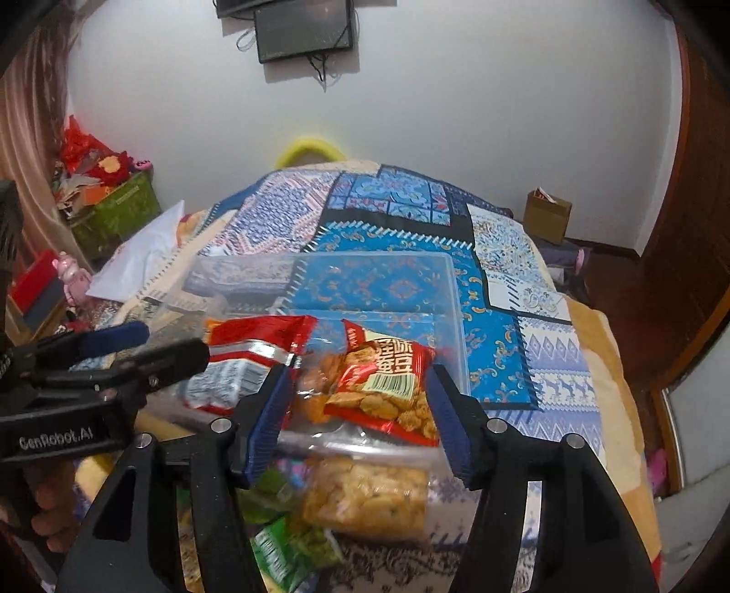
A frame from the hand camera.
Question: Give me the range from the camera to pixel x=345, y=208. In millimeters, please. Tell me briefly.
Answer: Pixel x=345, y=208 lies at roughly 408 mm from the camera.

Question: Pixel x=164, y=231 is how far from the camera in millimeters? Tell me briefly.
Answer: From where the picture was taken, pixel x=164, y=231 is about 701 mm away.

Question: For this image, determine the depth of pixel x=324, y=101. In millimeters, please. Tell me briefly.
Answer: From where the picture was taken, pixel x=324, y=101 is about 967 mm away.

